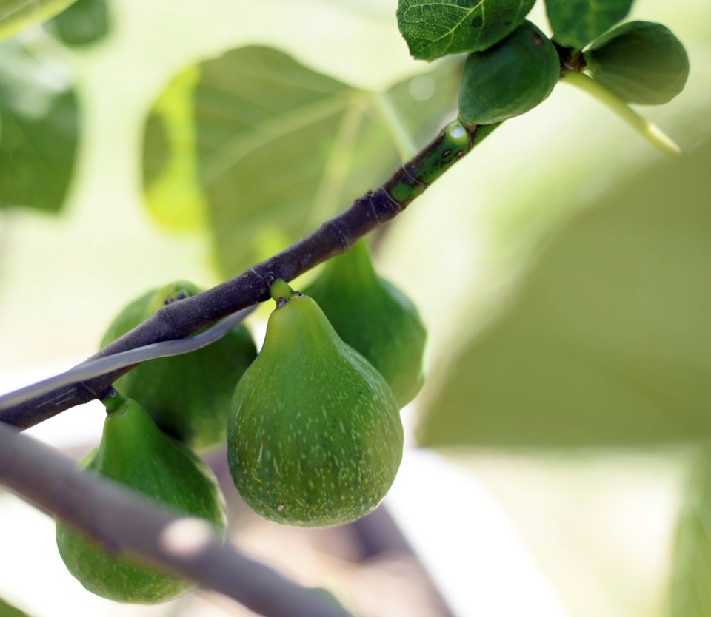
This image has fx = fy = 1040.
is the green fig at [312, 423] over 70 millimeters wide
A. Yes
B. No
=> B.
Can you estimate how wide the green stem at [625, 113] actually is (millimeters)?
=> 4 millimeters
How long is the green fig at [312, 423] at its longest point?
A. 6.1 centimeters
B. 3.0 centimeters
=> A.
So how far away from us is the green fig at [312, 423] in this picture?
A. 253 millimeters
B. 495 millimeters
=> A.
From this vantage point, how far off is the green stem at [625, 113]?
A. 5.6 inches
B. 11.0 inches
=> B.
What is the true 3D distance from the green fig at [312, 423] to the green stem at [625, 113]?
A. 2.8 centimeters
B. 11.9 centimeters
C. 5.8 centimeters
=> B.
